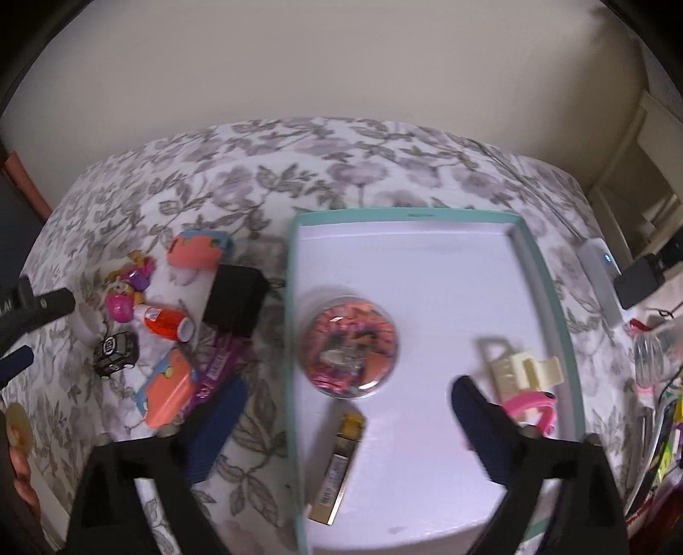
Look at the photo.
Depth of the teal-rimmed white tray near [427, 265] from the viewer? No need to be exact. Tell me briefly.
I'd say 227 mm.
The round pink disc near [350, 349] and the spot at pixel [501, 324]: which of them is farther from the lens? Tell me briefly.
The spot at pixel [501, 324] is further away.
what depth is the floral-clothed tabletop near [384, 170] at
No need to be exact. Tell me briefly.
288 mm from the camera.
